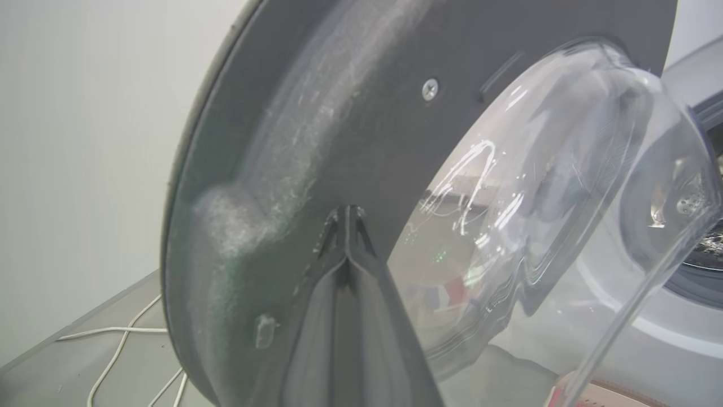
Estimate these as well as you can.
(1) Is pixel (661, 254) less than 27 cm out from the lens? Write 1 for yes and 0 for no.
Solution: 0
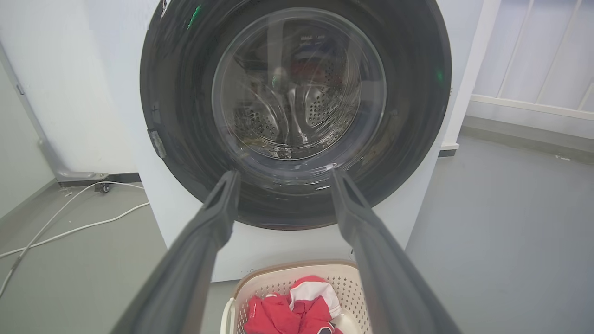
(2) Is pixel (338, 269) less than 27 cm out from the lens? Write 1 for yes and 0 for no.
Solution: 0
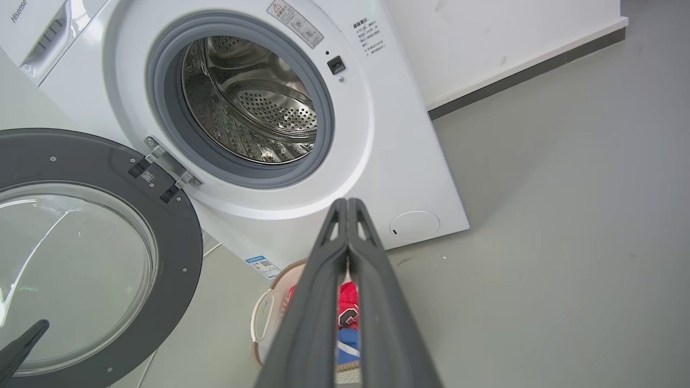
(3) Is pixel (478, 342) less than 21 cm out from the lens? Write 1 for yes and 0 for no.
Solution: 0
